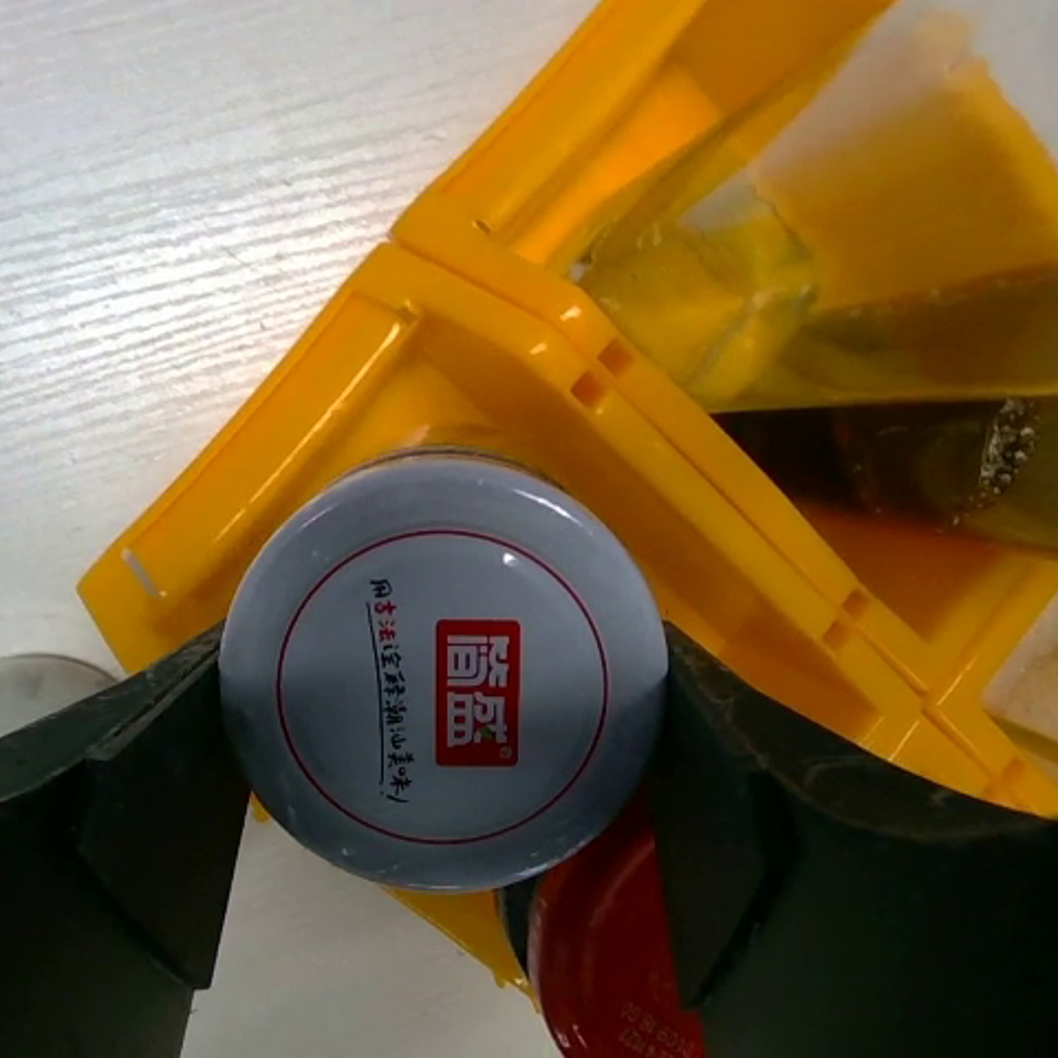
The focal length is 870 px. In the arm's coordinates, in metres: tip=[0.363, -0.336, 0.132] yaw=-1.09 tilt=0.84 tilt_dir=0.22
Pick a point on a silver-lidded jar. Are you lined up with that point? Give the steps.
Silver-lidded jar: at (444, 649)
Spot straight below the gripper: (452, 634)
Error right in the image ≈ -0.009 m
Error up in the image ≈ 0.005 m
Image right, in the arm's axes = (cos(yaw), sin(yaw)) = (cos(-1.09), sin(-1.09)) = (0.462, -0.887)
Image up, in the arm's axes = (-sin(yaw), cos(yaw)) = (0.887, 0.462)
Move = error right · image right + error up · image up = -0.009 · (0.462, -0.887) + 0.005 · (0.887, 0.462) = (0.000, 0.010) m
Goal = tip + move = (0.363, -0.336) + (0.000, 0.010) = (0.363, -0.326) m
Length of the move = √(0.000² + 0.010²) = 0.010 m
Lined up (within 0.02 m)? 0.010 < 0.02, so yes
